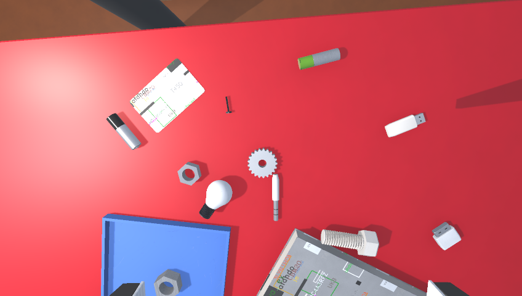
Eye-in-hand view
Please give the horizontal and the vertical move that line up the jaws with the card. I need it in centimeters. Leave out the unit. Positive means left and up. -> +12.9, +7.0
Please give the horizontal and the vertical move that line up the jaws with the bolt at (228, 106). I need it in centimeters. Leave out the unit. Use signs: + is left and up. -> +5.0, +5.6
Please give the horizontal and the vertical move that line up the jaws with the battery at (319, 58). I need it in centimeters. Leave out the unit. Positive means left and up. -> -6.3, +11.4
Is the closest approach of the TCP's axis to the gear within 0.99 centimeters? Write 1 for yes and 0 for no. -> 0
What is the projected distance from the fingertips to the bulb along the approach direction? I need it in centimeters. Leave out the unit. -> 24.4
Measure how far the nut at (186, 179) is from the gripper's fingertips. I need it in centimeters. Leave out the unit. -> 29.3
how far to the surface at (431, 55) from gripper tips in each direction
I need it in centimeters. Leave out the unit. Use signs: + is left and up and forward. -> -20.5, +12.0, +27.5
Quick sanity check: is the plug at (275, 195) closer than 70 centimeters to the end effector tips? Write 1 for yes and 0 for no. -> 1
